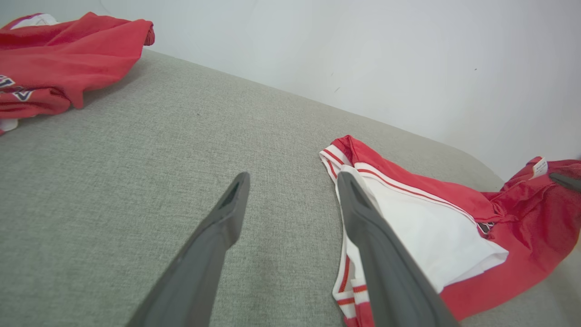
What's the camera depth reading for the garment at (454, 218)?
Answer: About 217mm.
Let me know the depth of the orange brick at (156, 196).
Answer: No orange brick in view.
